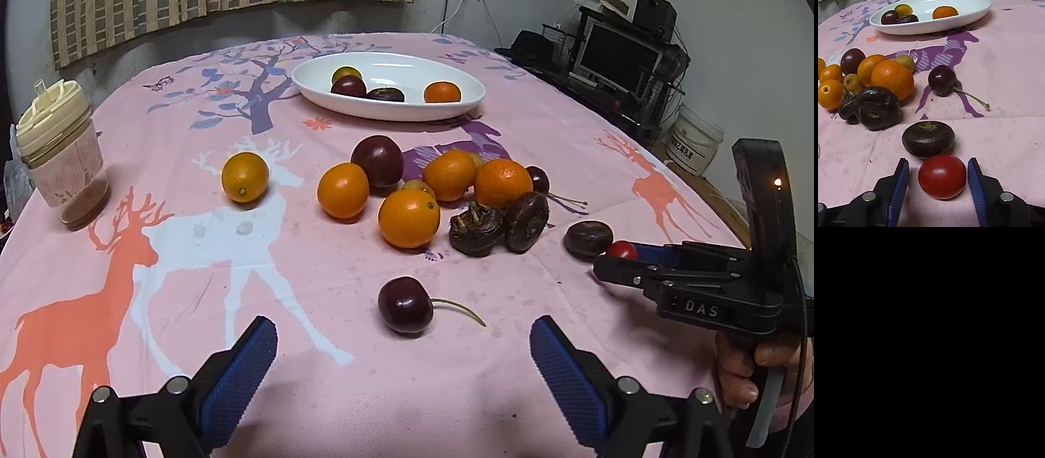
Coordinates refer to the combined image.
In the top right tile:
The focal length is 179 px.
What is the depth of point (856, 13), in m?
0.512
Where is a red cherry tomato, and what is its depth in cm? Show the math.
Position in the image: (942, 176)
Opposite edges: (917, 176), (966, 176)
Size in the image = 966 − 917 = 49 px
True size ≈ 3.0 cm
Distance = focal length × true size / size in the image = 179 × 3.0 / 49 = 11.0 cm
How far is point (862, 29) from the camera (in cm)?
36.8
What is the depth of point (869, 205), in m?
0.070
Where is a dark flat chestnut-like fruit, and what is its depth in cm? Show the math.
Position in the image: (928, 138)
Opposite edges: (903, 145), (953, 130)
Size in the image = √((953 − 903)² + (145 − 130)²) = 52 px
True size ≈ 3.7 cm
Distance = focal length × true size / size in the image = 179 × 3.7 / 52 = 12.7 cm
